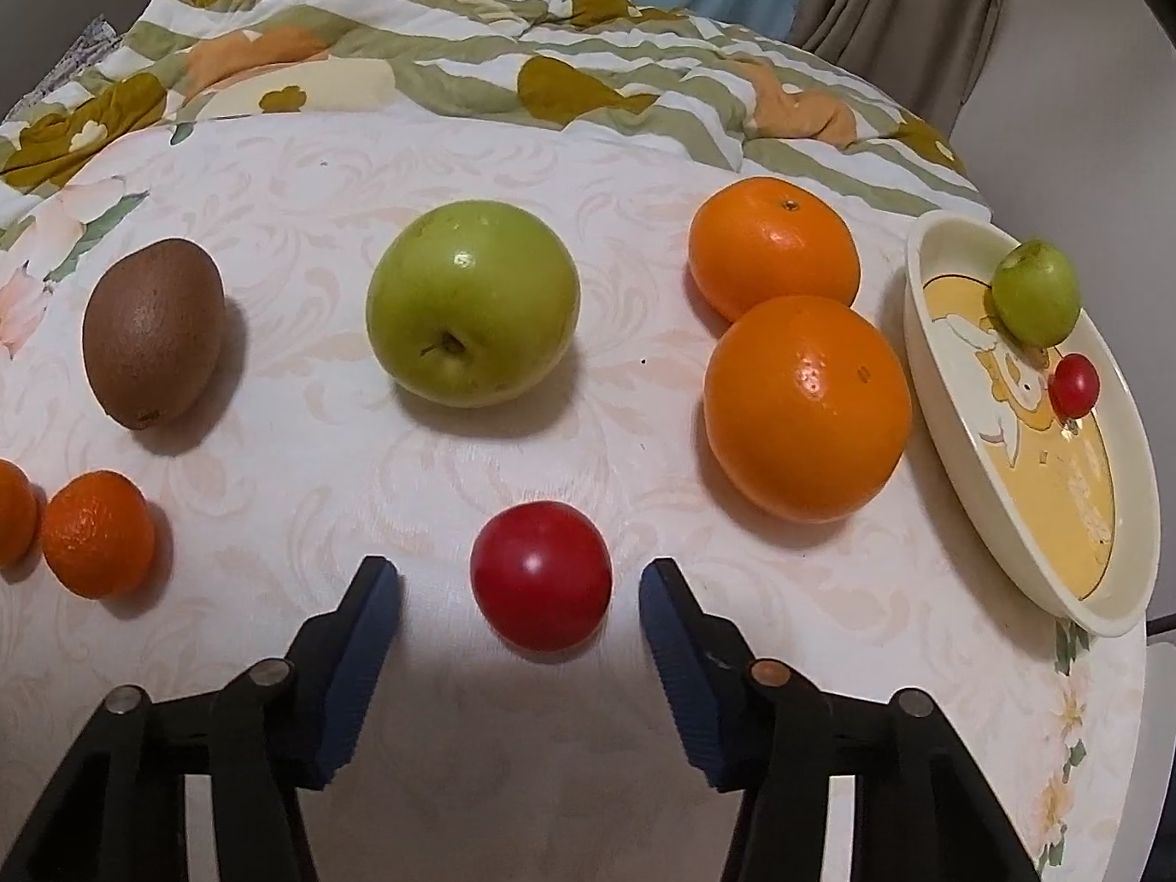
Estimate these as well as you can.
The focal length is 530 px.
1. The small red fruit located at <540, 562> — depth, in mm?
103 mm
2. The small green apple located at <473, 300> — depth, in mm?
112 mm
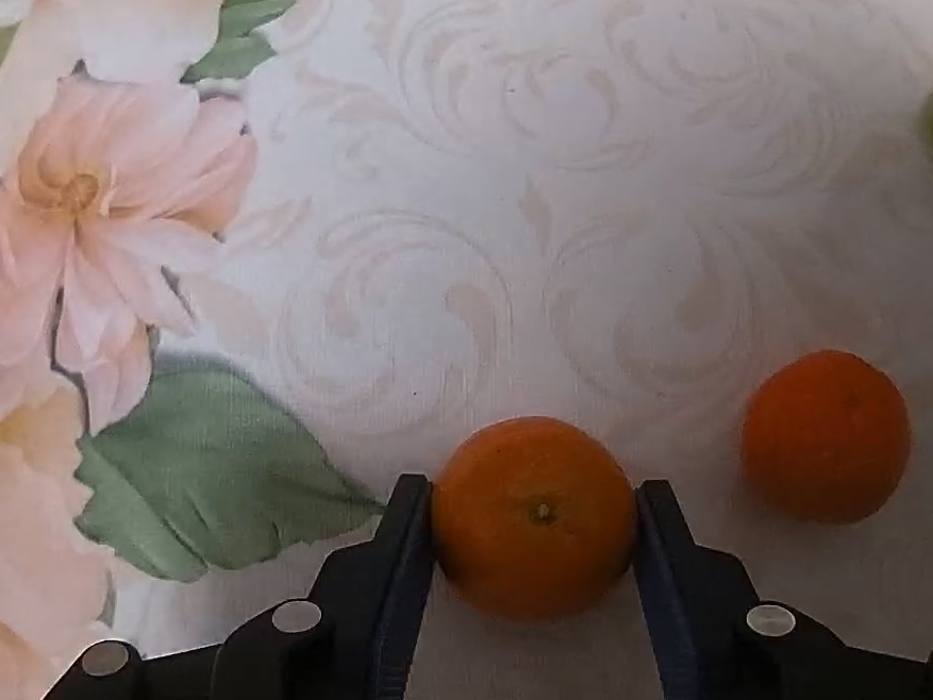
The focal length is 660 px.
3. The tangerine located at <531, 501> — depth, in mm?
102 mm
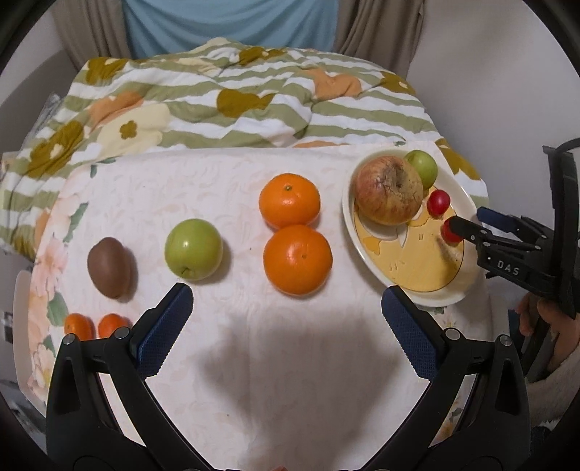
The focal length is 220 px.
4. The kiwi located at <109, 263> — depth, in mm?
160 mm
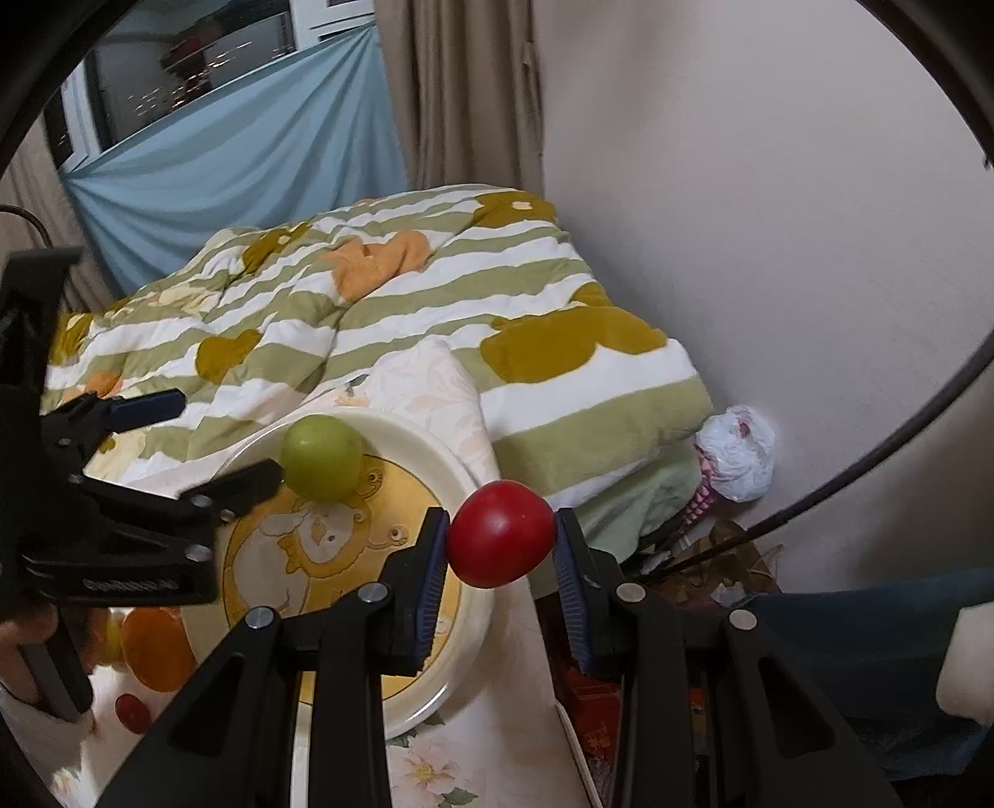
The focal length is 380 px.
5. The green apple — depth, in mm?
194 mm
